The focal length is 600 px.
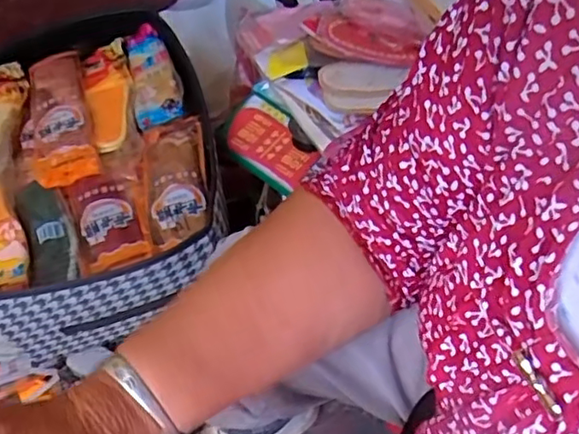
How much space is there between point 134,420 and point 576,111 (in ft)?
0.787

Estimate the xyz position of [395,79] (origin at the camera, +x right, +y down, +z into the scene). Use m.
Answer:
(0.122, -0.158, 0.684)

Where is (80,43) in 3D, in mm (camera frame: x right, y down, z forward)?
(-313, -260, 895)

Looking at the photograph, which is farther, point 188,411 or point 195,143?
point 195,143

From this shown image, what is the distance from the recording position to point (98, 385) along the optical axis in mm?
299

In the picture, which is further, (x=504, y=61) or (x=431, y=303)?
(x=431, y=303)

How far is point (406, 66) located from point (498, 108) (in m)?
0.446

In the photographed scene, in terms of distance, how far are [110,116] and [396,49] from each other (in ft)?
1.308

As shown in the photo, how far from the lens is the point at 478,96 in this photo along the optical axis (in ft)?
0.887

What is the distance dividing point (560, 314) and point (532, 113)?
8.5 cm

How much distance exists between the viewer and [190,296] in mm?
351

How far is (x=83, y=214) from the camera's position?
734mm

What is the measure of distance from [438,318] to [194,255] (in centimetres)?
39.2

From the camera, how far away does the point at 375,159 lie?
346 millimetres

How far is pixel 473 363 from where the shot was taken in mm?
299

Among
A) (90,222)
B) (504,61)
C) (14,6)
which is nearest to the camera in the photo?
(504,61)

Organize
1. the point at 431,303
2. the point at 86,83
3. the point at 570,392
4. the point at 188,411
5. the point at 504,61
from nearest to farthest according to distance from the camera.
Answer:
the point at 570,392 → the point at 504,61 → the point at 188,411 → the point at 431,303 → the point at 86,83

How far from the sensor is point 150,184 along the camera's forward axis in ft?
2.546

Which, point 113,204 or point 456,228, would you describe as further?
point 113,204

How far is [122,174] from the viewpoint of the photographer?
0.765m

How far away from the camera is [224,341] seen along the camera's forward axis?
1.050 ft

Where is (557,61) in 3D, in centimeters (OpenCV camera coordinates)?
(10.4, -6.0, 23.3)

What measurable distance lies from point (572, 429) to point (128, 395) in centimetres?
20.2
